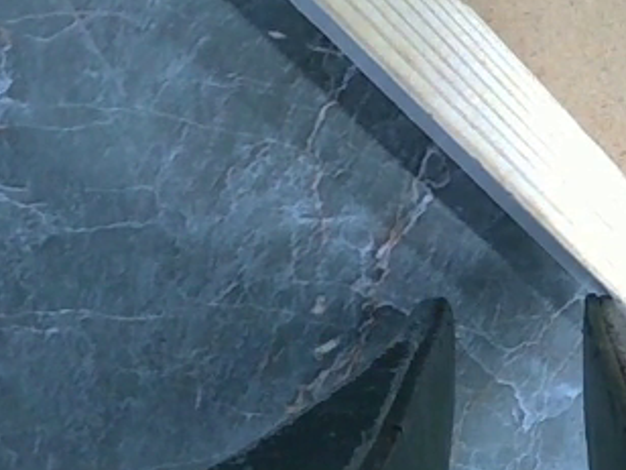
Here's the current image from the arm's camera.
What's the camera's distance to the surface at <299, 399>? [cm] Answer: About 15.2 centimetres
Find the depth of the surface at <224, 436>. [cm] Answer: About 15.1 centimetres
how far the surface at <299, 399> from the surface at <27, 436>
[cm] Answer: About 4.0 centimetres
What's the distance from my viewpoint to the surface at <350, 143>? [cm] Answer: About 14.2 centimetres
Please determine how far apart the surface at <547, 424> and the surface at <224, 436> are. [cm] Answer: About 5.8 centimetres
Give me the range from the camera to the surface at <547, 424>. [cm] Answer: About 16.2 centimetres
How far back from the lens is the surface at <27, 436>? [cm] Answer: About 14.5 centimetres
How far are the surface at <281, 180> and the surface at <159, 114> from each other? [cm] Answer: About 2.0 centimetres
